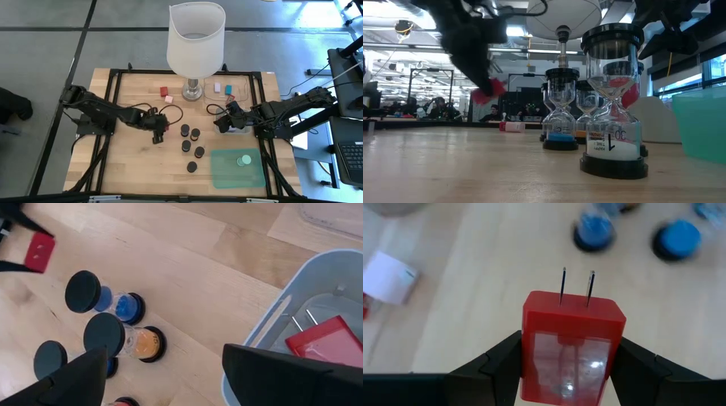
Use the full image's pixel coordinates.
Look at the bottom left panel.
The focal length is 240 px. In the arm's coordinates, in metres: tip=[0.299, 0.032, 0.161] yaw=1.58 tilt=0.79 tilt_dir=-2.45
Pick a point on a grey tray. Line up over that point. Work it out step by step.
Grey tray: pixel (297, 323)
Where the gripper would land: (245, 364)
Gap right in the image ~ 0.051 m
Gap up in the image ~ 0.040 m
Image right, in the arm's axes = (cos(yaw), sin(yaw)) = (cos(1.58), sin(1.58)) = (-0.009, 1.000)
Image up, in the arm's axes = (-sin(yaw), cos(yaw)) = (-1.000, -0.009)
Move = gap right * image right + gap up * image up = 0.051 * (-0.009, 1.000) + 0.040 * (-1.000, -0.009) = (-0.040, 0.051) m
Goal = tip + move = (0.299, 0.032) + (-0.040, 0.051) = (0.259, 0.083) m
Length of the move = sqrt((-0.040)**2 + 0.051**2) = 0.065 m
Lined up before the move (within 0.02 m)? 0.065 >= 0.02, so no
